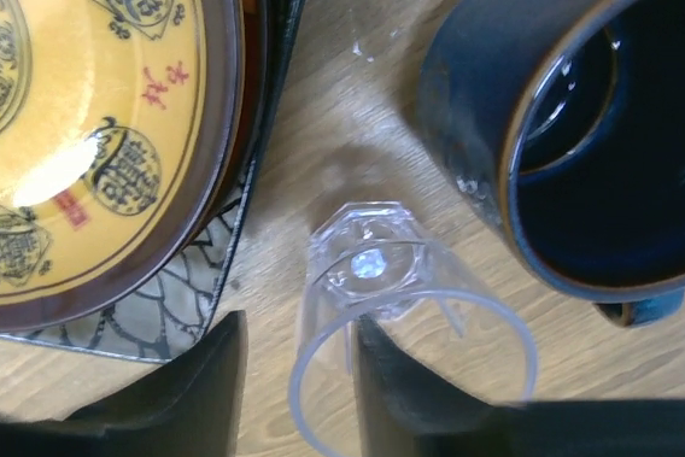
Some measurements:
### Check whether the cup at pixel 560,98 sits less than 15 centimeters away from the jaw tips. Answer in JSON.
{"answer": true}

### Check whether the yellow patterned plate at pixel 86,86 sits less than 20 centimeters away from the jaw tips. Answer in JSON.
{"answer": true}

